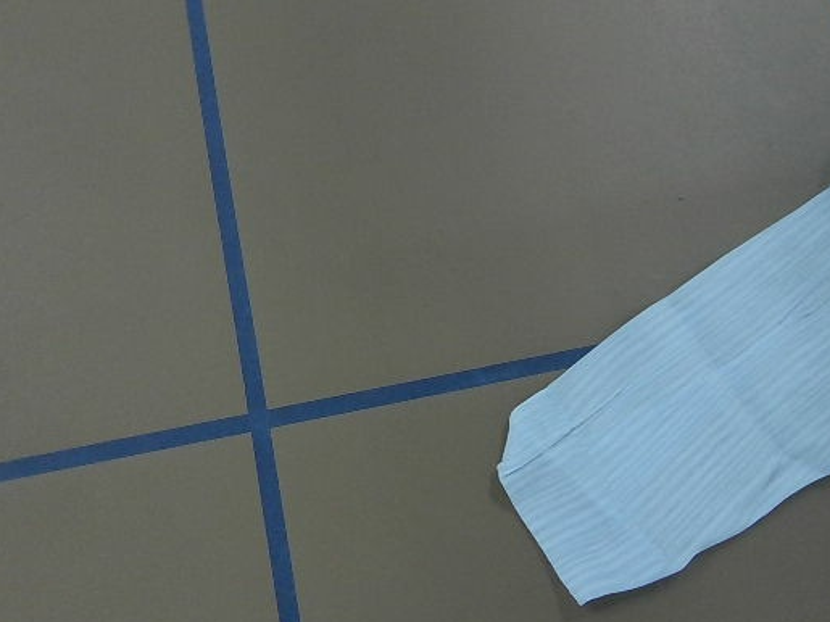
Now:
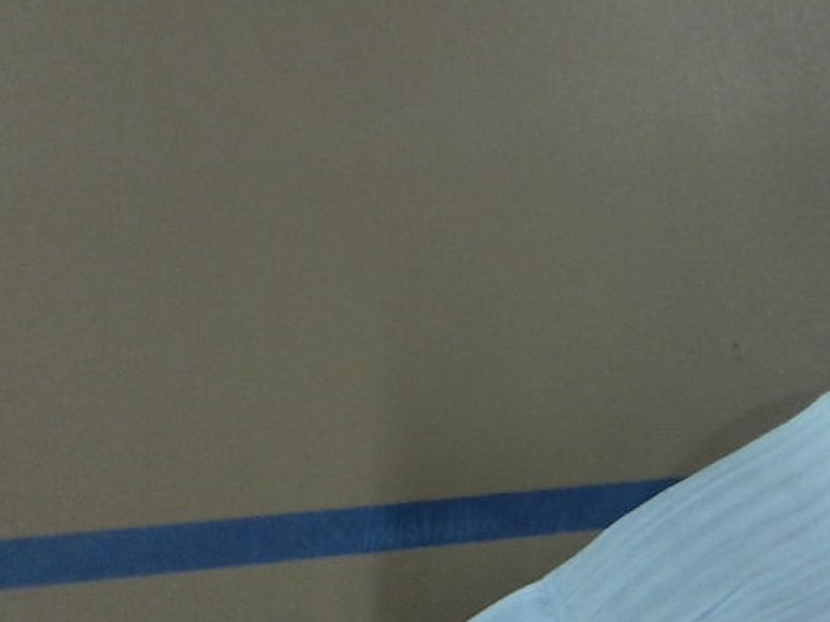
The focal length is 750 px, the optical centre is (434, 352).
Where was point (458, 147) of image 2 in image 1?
[487, 226]
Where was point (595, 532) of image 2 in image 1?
[565, 369]
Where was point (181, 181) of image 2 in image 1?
[381, 255]
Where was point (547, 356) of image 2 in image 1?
[536, 303]
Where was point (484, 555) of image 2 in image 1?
[522, 383]
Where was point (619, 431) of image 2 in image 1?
[570, 328]
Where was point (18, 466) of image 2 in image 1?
[338, 369]
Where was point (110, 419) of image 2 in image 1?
[369, 347]
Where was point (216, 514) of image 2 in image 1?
[415, 378]
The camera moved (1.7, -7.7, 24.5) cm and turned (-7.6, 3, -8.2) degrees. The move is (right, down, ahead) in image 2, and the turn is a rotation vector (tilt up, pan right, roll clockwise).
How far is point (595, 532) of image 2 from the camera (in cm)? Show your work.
Match in image 1: (565, 369)
Lens distortion: small
Corrected for the turn = (565, 369) rotated by (7.6, -3, 8.2) degrees = (529, 285)
Shift in y = 285 - 532 = -247 px
Pixels from centre = 285 - 352 = -67 px
Depth = (focal length · move down - pixels from centre · move ahead) / shift = (750 · (-7.7) - (-67) · 24.5) / (-247) = (-5775 - (-1641.5)) / (-247) = -4133.5 / (-247) = 16.7 cm
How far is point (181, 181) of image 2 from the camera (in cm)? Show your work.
Match in image 1: (381, 255)
Lens distortion: small
Corrected for the turn = (381, 255) rotated by (7.6, -3, 8.2) degrees = (362, 141)
Shift in x = 362 - 181 = 181 px
Pixels from centre = 362 - 434 = -72 px
Depth = (focal length · move right - pixels from centre · move ahead) / shift = (750 · 1.7 - (-72) · 24.5) / 181 = (1275 - (-1764)) / 181 = 3039 / 181 = 16.8 cm
